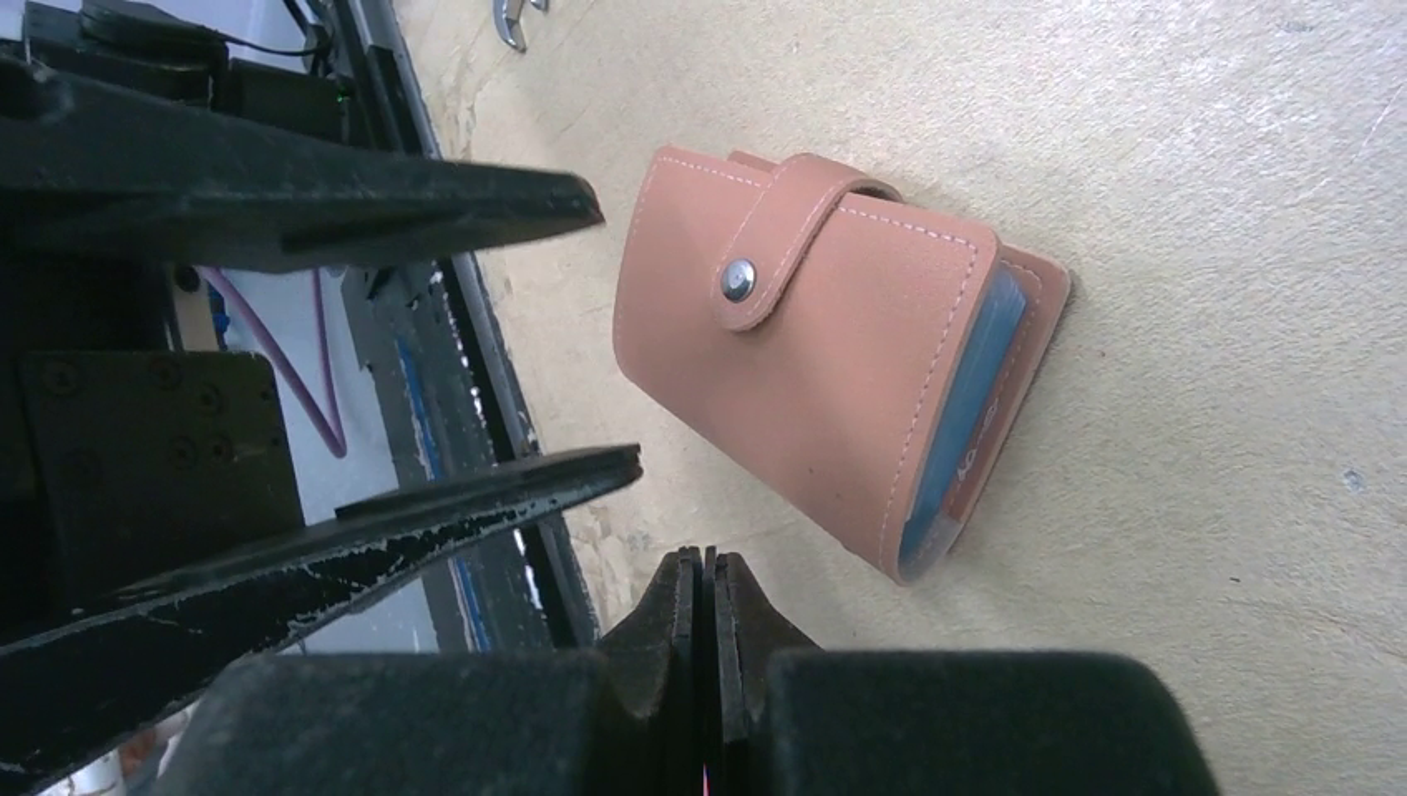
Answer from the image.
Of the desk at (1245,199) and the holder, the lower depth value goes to the desk.
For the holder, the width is seven centimetres.
